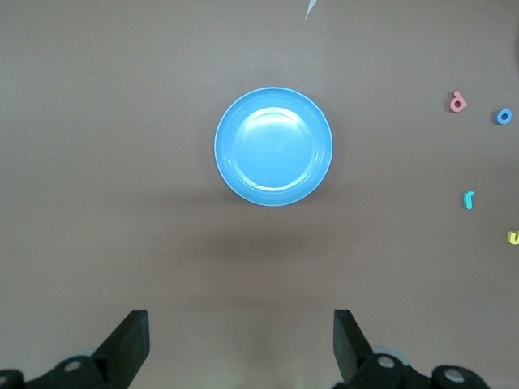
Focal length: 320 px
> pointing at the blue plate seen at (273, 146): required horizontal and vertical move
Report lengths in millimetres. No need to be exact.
30 right, then 118 up
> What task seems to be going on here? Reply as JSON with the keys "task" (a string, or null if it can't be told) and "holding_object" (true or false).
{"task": null, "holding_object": false}
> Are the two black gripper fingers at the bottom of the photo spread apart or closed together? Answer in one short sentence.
The gripper fingers are spread apart.
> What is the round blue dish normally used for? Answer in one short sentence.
It is normally used for holding or serving food.
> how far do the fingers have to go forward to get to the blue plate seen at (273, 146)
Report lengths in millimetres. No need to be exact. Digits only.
387
